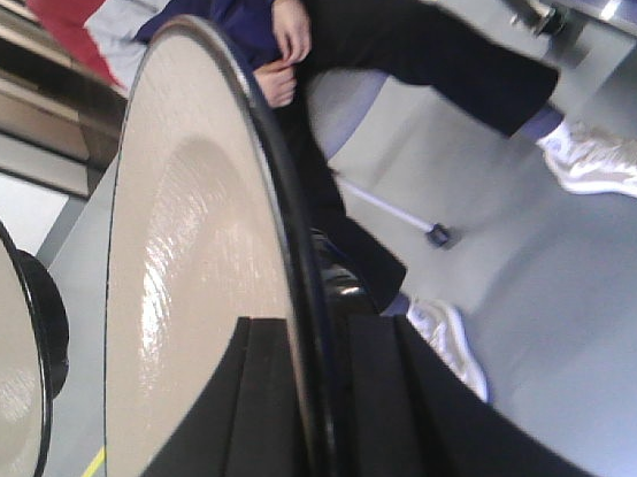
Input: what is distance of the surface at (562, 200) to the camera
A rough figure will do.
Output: approximately 1.22 meters
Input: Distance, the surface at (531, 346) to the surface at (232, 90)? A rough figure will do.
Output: approximately 1.19 meters
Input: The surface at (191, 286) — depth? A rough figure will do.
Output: approximately 0.21 meters
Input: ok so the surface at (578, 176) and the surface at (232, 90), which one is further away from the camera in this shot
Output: the surface at (578, 176)
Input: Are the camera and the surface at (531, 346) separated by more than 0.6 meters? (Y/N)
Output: Y
